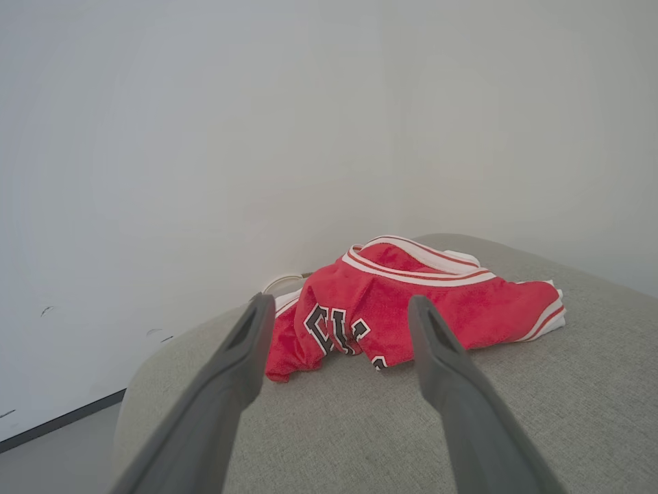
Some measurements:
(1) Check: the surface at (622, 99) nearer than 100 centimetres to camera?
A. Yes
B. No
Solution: A. Yes
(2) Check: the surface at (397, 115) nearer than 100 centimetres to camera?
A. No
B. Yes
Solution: B. Yes
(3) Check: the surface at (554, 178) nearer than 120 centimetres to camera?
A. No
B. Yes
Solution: B. Yes
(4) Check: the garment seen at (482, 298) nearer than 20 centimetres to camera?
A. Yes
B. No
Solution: B. No
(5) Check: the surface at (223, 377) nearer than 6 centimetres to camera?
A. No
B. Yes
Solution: A. No
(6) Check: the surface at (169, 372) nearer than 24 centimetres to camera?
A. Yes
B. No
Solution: B. No
